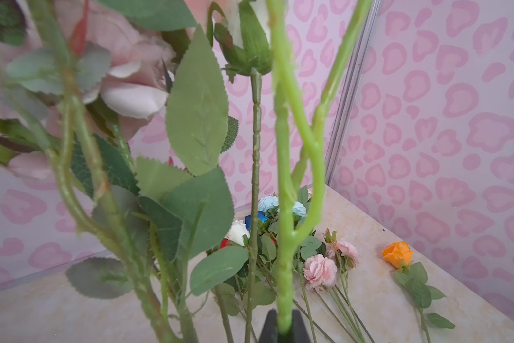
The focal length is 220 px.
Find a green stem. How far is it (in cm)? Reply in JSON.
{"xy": [254, 195], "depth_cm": 15.8}
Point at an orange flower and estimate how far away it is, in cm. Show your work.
Location: (396, 253)
Endpoints: (388, 262), (409, 248)
Size in the image = √((409 - 388)² + (262 - 248)²) = 25 px
Physical size ≈ 5.8 cm
Distance = focal length × physical size / size in the image = 220 × 5.8 / 25 = 51.0 cm
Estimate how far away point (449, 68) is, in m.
0.517
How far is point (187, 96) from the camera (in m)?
0.106
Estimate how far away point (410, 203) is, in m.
0.663
